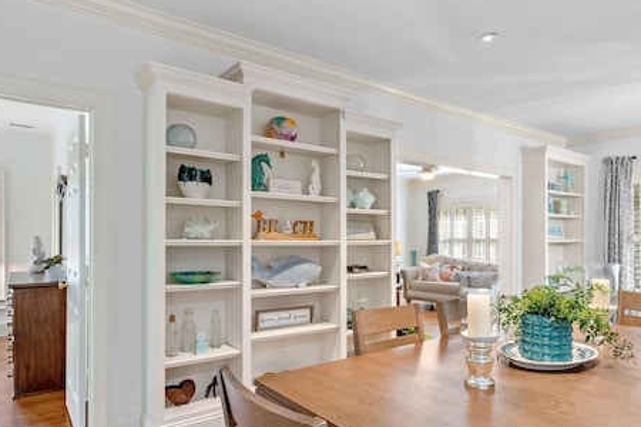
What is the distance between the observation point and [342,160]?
10.8 ft

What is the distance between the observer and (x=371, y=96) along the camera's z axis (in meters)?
3.93

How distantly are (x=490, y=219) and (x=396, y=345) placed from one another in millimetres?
7457

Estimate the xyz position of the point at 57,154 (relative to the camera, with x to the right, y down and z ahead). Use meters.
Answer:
(-3.28, -0.72, 5.68)

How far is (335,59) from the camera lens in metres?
3.42

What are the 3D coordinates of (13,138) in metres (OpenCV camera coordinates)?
(-3.97, -0.95, 5.91)

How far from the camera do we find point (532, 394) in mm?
1275

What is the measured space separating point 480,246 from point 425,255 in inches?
55.9

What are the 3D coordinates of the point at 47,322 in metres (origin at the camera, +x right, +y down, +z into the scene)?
(-2.24, 0.90, 3.64)

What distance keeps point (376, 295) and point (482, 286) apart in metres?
4.21

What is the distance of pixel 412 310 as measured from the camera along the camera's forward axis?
2.11 metres

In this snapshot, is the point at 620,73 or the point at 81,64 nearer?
the point at 81,64

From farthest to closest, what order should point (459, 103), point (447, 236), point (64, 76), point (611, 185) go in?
point (447, 236) > point (611, 185) > point (459, 103) > point (64, 76)

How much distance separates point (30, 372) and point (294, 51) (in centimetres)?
326

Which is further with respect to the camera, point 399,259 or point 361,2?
point 399,259

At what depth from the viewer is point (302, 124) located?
3459 millimetres

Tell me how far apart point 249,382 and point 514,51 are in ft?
9.77

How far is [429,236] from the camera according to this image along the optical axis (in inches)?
389

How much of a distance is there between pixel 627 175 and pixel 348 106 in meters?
3.81

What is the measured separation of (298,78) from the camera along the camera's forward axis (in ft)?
9.93

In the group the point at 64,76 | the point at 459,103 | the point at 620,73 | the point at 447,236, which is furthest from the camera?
the point at 447,236

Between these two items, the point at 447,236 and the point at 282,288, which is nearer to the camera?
the point at 282,288

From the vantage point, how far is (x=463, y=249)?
9.29m
